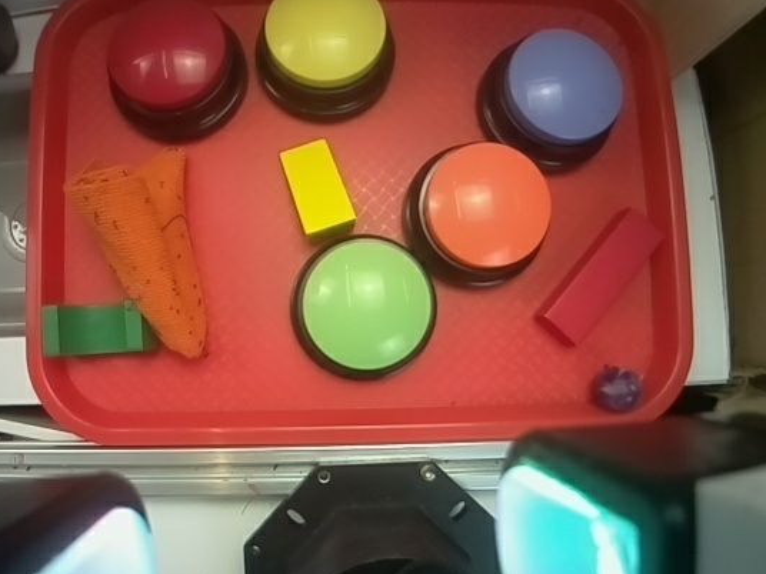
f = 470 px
The yellow wedge block — how wide is it in reality?

About 3.1 centimeters

Straight-line distance, the orange cloth at column 146, row 244 to the yellow button at column 325, row 42?

About 15.1 centimeters

